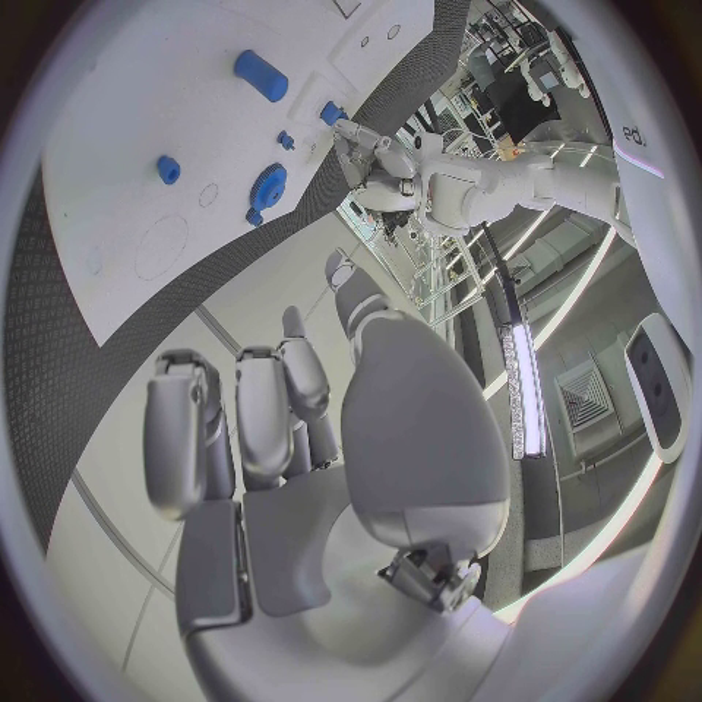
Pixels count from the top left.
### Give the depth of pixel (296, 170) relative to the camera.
269 millimeters

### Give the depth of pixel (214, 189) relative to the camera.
153 millimeters

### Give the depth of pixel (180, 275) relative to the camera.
200 millimeters

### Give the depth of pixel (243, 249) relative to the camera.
335 millimeters

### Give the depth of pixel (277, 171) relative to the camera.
214 millimeters

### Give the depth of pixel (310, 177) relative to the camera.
335 millimeters

